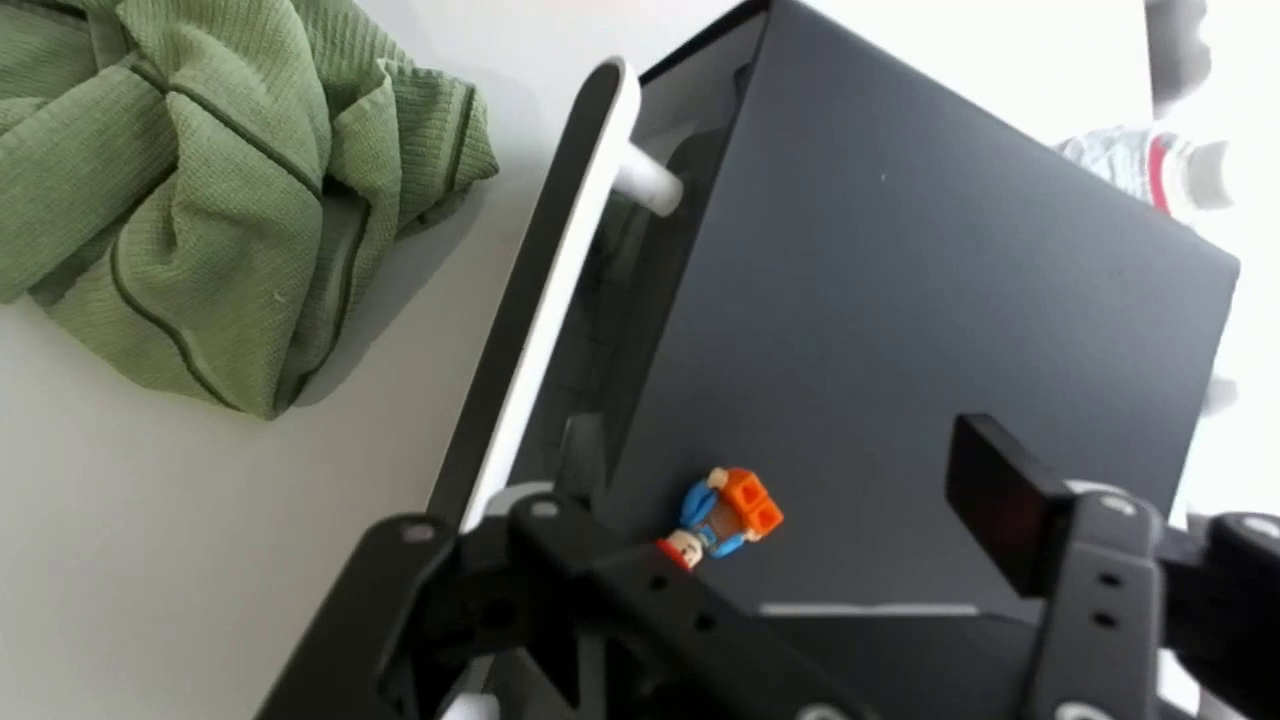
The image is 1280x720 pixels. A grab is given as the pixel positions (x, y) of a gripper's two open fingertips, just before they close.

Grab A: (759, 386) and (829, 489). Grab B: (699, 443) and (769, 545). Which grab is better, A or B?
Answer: B

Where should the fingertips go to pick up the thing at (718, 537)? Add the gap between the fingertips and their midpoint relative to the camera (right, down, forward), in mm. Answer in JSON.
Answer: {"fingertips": [[684, 574], [768, 463]], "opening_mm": 38, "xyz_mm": [23, 42, 203]}

